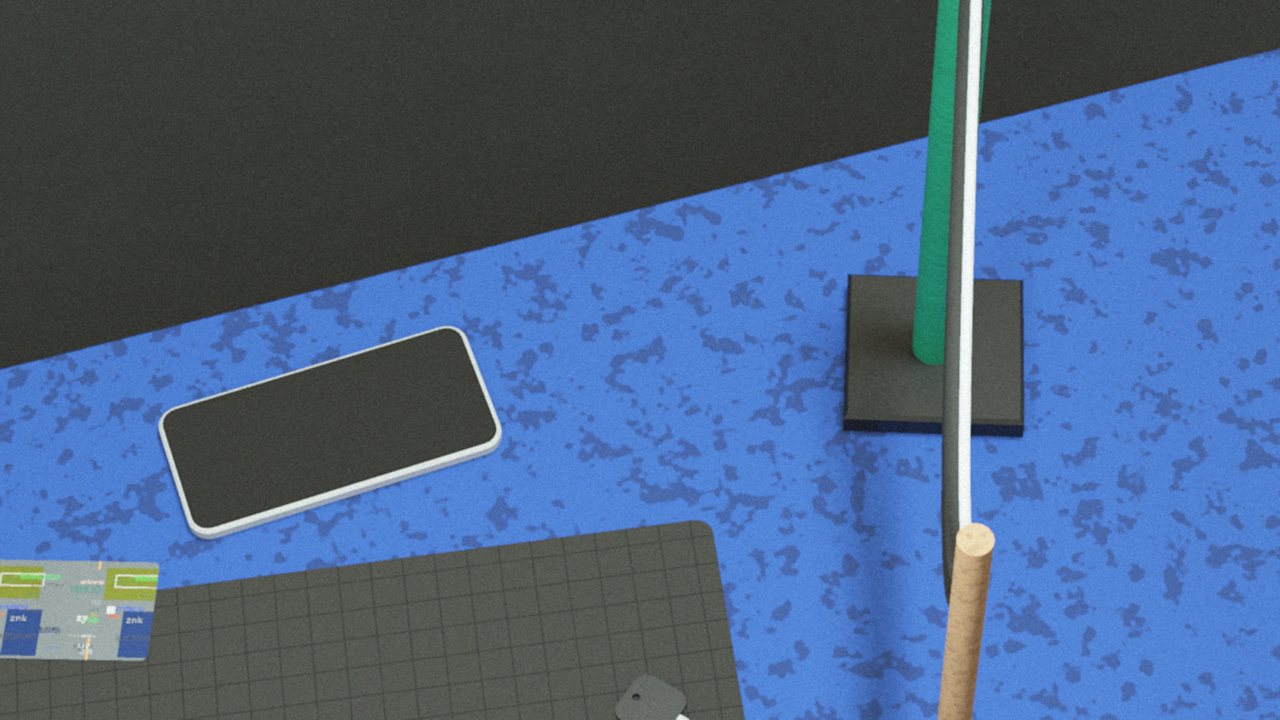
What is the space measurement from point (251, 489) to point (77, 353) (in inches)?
5.12

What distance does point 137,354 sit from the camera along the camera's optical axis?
162.3cm

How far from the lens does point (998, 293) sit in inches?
63.43

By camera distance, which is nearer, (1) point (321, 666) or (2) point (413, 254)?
(1) point (321, 666)

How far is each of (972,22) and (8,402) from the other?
58.9 centimetres

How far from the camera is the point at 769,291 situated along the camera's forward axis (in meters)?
1.634

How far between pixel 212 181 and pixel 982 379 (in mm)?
566

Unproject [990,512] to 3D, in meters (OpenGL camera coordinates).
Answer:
(0.171, -0.074, -1.558)

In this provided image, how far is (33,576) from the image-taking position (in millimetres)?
1551

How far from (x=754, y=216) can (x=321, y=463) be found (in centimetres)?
26.5

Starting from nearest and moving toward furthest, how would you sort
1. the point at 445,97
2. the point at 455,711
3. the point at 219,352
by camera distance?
the point at 455,711 < the point at 219,352 < the point at 445,97

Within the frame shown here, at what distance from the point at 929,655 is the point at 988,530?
1.320ft

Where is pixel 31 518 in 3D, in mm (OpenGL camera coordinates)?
(-299, -78, -1571)

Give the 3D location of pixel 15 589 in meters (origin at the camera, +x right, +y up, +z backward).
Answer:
(-0.302, -0.111, -1.547)

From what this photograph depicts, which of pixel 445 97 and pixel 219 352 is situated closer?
pixel 219 352

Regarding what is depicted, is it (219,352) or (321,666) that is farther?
(219,352)

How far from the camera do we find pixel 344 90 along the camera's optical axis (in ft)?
6.233

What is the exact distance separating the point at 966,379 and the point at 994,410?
337 mm

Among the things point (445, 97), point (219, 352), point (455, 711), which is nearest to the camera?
point (455, 711)

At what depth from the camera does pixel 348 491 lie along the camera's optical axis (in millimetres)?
1567

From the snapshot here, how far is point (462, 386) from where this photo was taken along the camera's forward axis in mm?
1597

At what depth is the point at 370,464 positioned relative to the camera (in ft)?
5.161

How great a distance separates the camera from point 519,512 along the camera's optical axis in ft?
5.135
